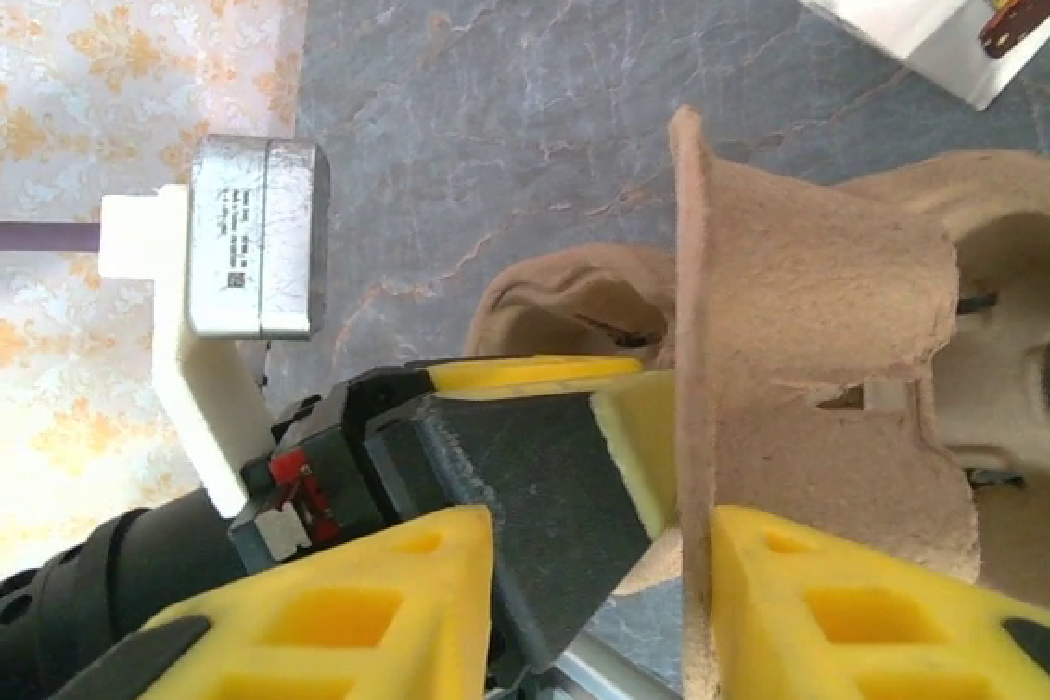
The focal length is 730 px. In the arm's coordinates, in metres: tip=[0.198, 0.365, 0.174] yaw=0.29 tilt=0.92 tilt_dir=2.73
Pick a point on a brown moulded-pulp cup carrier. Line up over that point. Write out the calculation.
Brown moulded-pulp cup carrier: at (815, 312)
Where the gripper would land: (805, 481)
Error right in the picture ≈ 0.005 m
Error up in the picture ≈ 0.030 m
Picture right, in the arm's axes = (cos(yaw), sin(yaw)) = (cos(0.29), sin(0.29)) = (0.958, 0.286)
Picture up, in the arm's axes = (-sin(yaw), cos(yaw)) = (-0.286, 0.958)
Move = error right × picture right + error up × picture up = 0.005 × (0.958, 0.286) + 0.030 × (-0.286, 0.958) = (-0.004, 0.030) m
Goal = tip + move = (0.198, 0.365) + (-0.004, 0.030) = (0.194, 0.395) m
Distance to move = √((-0.004)² + 0.030²) = 0.030 m
Lined up before the move (within 0.02 m)? 0.030 ≥ 0.02, so no
